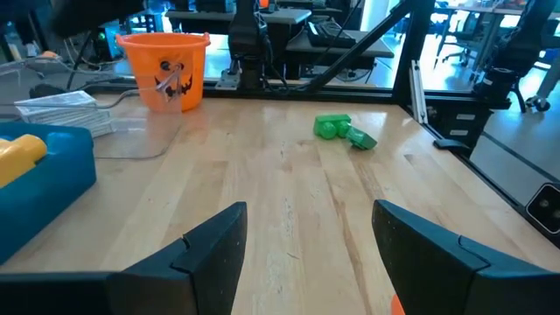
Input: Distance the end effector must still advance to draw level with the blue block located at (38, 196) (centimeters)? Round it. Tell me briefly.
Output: 15 cm ahead.
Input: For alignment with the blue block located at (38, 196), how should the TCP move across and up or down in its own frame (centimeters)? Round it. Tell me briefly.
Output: Shift 25 cm to the left and 7 cm down.
